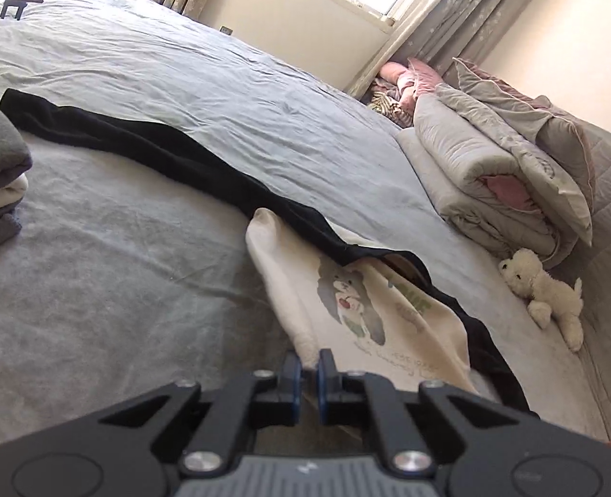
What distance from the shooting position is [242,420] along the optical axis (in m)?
0.076

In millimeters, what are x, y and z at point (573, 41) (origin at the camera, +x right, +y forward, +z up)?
(1548, 1382, 1242)

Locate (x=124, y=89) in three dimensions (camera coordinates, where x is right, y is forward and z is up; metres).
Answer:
(-0.314, 0.526, 0.282)

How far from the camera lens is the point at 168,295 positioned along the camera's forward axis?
0.294 m

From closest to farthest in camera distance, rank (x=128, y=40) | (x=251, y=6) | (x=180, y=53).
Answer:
(x=128, y=40) → (x=180, y=53) → (x=251, y=6)

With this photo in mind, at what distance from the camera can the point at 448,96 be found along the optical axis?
3.766ft

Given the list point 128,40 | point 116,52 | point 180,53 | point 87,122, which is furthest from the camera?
point 180,53

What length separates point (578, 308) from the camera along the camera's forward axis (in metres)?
0.772

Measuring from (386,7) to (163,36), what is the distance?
2066mm

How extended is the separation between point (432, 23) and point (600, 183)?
1.686m

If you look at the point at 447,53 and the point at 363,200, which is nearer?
the point at 363,200

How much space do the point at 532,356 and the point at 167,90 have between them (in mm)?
904

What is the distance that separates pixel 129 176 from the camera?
37.7 centimetres

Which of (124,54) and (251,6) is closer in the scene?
(124,54)

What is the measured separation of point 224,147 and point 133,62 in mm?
357

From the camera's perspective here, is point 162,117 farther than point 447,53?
No

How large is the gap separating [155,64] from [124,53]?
85mm

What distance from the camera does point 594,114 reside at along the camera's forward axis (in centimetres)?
116.6

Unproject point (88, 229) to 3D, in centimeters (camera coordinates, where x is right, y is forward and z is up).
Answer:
(-20.3, 29.3, 2.1)

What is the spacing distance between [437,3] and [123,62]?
86.79 inches

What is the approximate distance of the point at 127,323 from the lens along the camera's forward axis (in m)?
0.252

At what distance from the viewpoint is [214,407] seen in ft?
0.268

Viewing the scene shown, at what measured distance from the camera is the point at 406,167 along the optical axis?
3.597 feet
